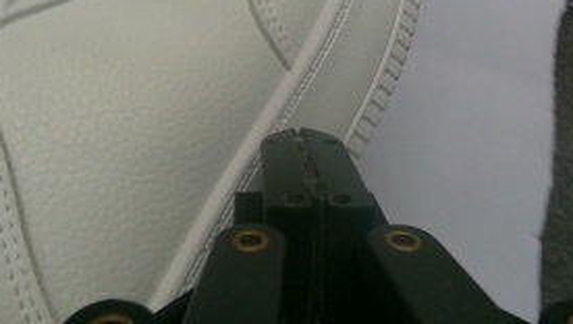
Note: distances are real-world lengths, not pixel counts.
The vector from point (308, 223) to point (241, 285) has a length of 0.020m.
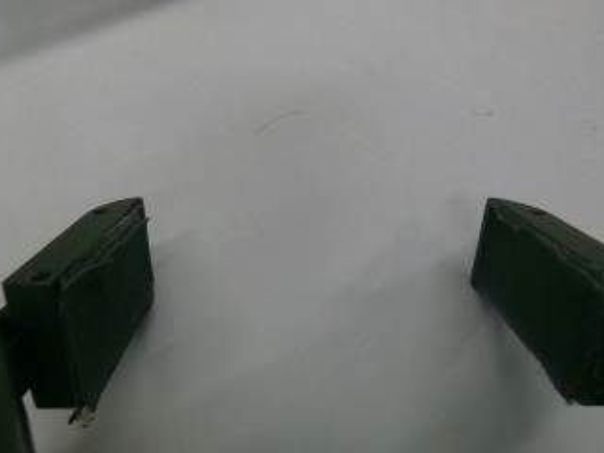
The vector from point (369, 410) to point (308, 172) has a length of 0.064m.
